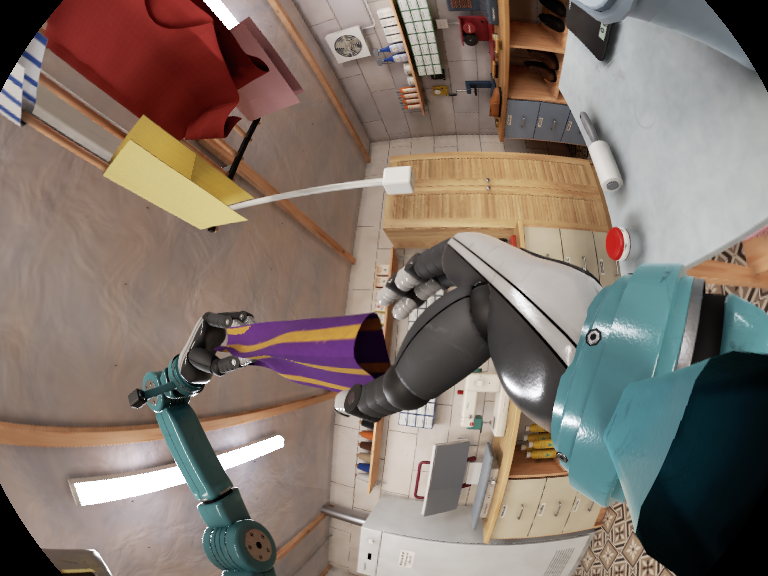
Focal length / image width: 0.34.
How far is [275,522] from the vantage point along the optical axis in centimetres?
110.9

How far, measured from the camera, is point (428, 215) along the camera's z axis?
1.781 metres

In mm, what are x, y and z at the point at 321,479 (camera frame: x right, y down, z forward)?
(-526, 1613, 1731)

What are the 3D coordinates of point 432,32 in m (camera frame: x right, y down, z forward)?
(0.334, -1.759, 1.148)

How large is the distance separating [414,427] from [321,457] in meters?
0.803

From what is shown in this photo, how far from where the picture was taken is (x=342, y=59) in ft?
4.912

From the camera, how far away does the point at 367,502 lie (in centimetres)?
174.5

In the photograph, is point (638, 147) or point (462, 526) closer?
point (638, 147)

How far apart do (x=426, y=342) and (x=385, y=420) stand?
82.53 inches

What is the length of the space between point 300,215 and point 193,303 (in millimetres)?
838

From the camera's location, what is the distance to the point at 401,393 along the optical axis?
0.096 metres

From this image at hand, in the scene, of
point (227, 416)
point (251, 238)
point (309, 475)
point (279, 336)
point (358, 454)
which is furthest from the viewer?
point (358, 454)

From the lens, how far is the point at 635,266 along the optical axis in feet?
1.053

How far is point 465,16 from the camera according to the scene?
3.322 ft

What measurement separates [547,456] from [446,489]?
714 millimetres

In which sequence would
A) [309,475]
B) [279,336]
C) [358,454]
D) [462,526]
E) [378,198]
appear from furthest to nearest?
1. [378,198]
2. [358,454]
3. [309,475]
4. [462,526]
5. [279,336]

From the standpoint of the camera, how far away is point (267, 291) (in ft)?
4.198

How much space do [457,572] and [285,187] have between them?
2.800 m

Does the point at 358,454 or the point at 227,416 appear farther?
the point at 358,454

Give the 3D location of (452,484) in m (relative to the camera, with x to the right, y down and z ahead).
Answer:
(0.473, 1.357, 1.393)

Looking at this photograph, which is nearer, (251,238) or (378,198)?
(251,238)

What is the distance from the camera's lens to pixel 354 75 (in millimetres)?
1725

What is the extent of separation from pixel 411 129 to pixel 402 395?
284.7 cm
